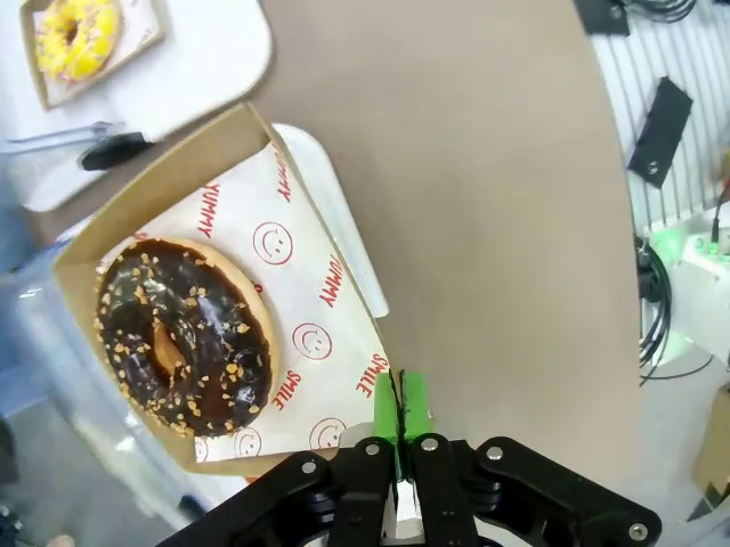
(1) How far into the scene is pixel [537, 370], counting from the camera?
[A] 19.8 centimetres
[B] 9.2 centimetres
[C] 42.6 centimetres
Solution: [C]
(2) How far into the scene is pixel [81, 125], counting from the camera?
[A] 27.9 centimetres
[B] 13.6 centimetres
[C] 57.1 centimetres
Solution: [A]
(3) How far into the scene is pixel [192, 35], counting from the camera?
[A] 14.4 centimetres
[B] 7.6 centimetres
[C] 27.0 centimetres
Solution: [C]
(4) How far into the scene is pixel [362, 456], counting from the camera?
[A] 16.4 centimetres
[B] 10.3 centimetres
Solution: [B]
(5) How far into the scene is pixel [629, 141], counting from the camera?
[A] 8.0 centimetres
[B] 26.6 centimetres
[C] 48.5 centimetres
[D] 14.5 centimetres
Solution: [C]
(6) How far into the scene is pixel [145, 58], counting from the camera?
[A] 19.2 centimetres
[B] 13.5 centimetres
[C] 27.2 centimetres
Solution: [C]
